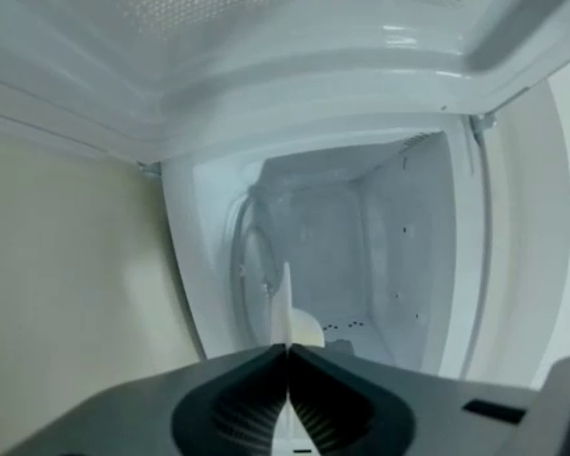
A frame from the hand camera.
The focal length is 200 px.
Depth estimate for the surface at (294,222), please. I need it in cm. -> 36.3 centimeters
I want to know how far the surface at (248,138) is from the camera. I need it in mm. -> 111 millimeters
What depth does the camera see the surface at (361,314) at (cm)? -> 36.5 centimeters
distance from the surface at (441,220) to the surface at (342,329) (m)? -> 0.303 meters
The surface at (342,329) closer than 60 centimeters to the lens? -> yes
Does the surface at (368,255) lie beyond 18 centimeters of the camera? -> yes
